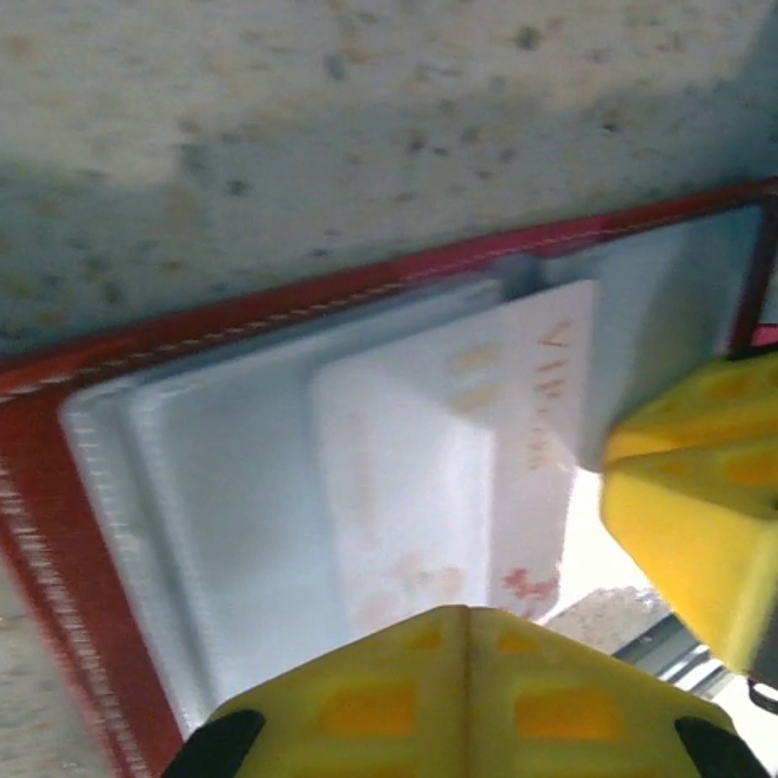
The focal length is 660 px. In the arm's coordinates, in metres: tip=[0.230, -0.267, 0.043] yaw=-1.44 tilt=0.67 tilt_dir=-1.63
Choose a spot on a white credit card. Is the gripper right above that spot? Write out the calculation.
White credit card: pixel (448, 425)
Going straight down, the gripper lands at: (373, 540)
Error right in the picture ≈ 0.016 m
Error up in the picture ≈ 0.017 m
Picture right, in the arm's axes = (cos(yaw), sin(yaw)) = (cos(-1.44), sin(-1.44)) = (0.130, -0.991)
Picture up, in the arm's axes = (-sin(yaw), cos(yaw)) = (0.991, 0.130)
Move = error right · picture right + error up · picture up = 0.016 · (0.130, -0.991) + 0.017 · (0.991, 0.130) = (0.019, -0.014) m
New position = tip + move = (0.230, -0.267) + (0.019, -0.014) = (0.249, -0.281) m
Length of the move = √(0.019² + (-0.014)²) = 0.024 m
Lined up (within 0.02 m)? 0.024 ≥ 0.02, so no
